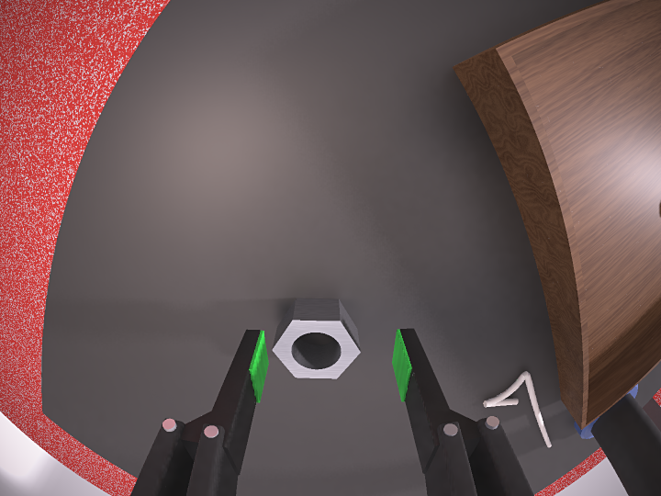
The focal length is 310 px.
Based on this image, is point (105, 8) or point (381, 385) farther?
point (105, 8)

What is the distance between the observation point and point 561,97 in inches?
4.55

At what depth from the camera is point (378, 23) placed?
0.359ft

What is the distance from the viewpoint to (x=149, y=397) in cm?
19.3

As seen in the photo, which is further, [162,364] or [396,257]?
[162,364]

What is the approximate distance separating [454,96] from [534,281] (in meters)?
0.12

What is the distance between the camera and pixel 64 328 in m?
0.17

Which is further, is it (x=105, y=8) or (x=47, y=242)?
(x=47, y=242)

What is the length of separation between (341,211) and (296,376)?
0.09 metres

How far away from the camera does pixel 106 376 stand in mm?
187

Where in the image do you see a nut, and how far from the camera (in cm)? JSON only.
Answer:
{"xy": [313, 355], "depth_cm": 16.2}

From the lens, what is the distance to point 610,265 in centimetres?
15.3

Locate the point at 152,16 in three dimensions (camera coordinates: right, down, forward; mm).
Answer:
(-578, -751, 681)

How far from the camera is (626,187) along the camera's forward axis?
0.433ft

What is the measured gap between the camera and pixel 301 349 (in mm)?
161

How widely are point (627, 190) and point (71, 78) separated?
1427 mm

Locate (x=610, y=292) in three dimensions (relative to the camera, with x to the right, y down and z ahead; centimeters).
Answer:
(20.9, 3.3, 16.1)

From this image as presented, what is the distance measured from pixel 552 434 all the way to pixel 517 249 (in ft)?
0.87
